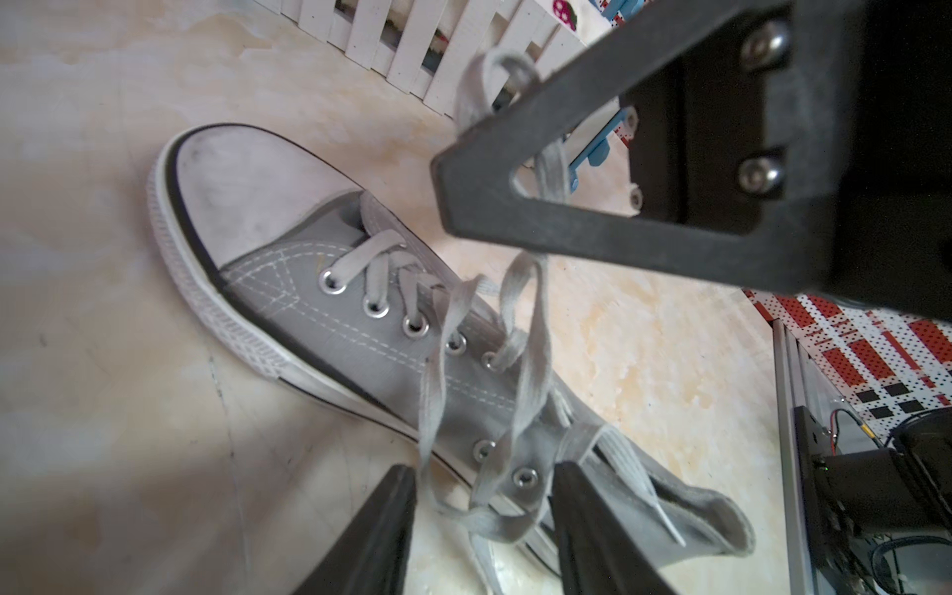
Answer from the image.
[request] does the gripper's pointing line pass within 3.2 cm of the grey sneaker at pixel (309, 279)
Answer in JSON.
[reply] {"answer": false}
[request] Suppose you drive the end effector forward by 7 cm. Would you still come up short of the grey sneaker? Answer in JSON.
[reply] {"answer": false}
